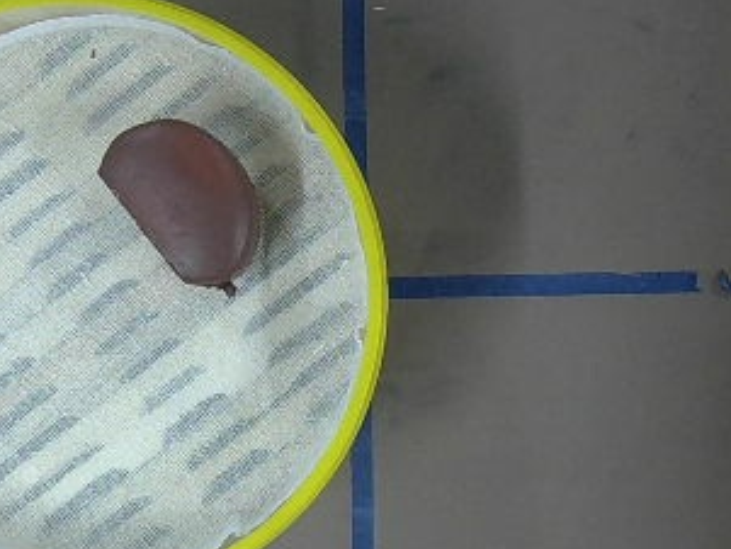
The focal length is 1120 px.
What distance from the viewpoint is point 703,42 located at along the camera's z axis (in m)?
0.51

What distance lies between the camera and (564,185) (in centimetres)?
51.2

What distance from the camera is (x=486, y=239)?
0.51m

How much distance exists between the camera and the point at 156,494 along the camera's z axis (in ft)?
1.39

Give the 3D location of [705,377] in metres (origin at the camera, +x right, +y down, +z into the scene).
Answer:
(0.156, 0.048, 0.516)

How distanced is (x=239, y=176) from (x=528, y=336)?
177 millimetres

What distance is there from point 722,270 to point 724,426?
7.2 cm

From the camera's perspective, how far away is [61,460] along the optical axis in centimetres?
42.3

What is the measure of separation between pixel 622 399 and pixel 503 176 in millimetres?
116

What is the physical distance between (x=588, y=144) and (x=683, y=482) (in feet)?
0.53

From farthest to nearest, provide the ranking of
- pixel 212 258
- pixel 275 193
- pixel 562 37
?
pixel 562 37 > pixel 275 193 > pixel 212 258

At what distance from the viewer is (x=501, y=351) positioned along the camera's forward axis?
1.687ft

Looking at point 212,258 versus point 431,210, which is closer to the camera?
point 212,258

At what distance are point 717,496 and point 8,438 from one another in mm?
316

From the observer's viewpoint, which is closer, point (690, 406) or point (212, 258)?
point (212, 258)

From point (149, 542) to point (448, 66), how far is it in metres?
0.24

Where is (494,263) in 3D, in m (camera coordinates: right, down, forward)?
(0.058, -0.005, 0.513)

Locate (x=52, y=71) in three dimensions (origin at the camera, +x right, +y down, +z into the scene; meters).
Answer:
(-0.117, -0.075, 0.420)

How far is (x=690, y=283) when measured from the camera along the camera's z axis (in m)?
0.51

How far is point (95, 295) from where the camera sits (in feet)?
1.39

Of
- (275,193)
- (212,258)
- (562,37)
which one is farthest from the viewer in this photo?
(562,37)

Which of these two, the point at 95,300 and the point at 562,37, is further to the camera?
the point at 562,37

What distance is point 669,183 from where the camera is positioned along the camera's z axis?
0.51 metres
